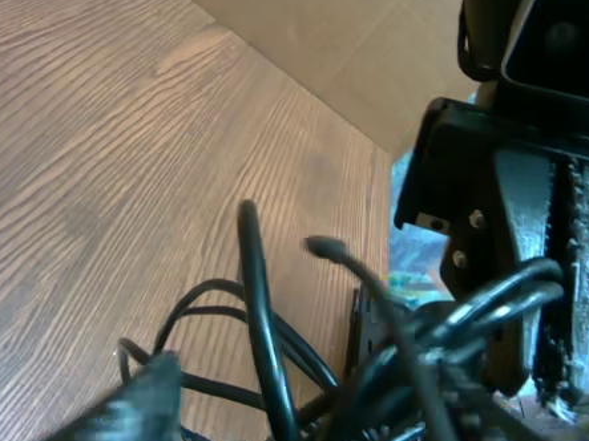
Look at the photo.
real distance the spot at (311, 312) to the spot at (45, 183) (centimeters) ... 30.1
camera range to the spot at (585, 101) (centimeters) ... 14.1
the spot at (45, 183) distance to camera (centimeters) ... 40.0
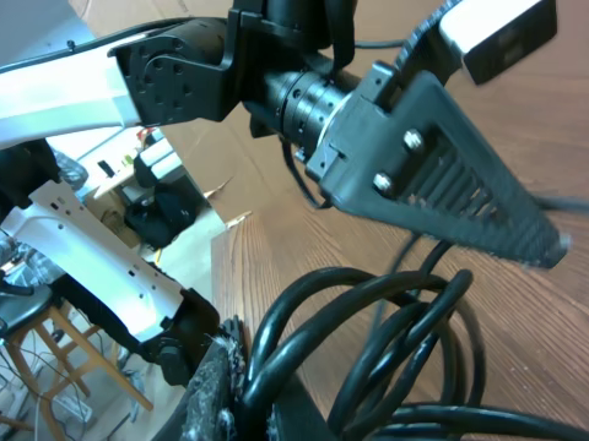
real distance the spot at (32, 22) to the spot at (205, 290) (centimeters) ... 277.4
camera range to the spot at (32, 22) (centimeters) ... 320.2
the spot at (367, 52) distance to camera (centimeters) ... 96.9
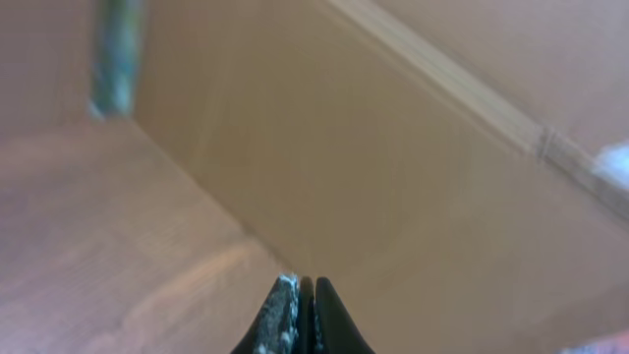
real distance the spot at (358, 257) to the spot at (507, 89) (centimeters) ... 32.0
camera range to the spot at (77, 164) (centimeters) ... 56.4
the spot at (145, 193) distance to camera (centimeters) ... 58.7
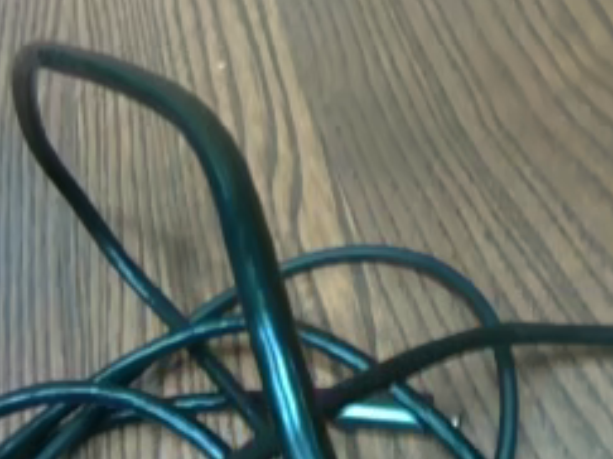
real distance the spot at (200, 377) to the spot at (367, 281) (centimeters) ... 4.8
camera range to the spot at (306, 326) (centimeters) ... 20.4
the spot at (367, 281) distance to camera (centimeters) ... 21.3
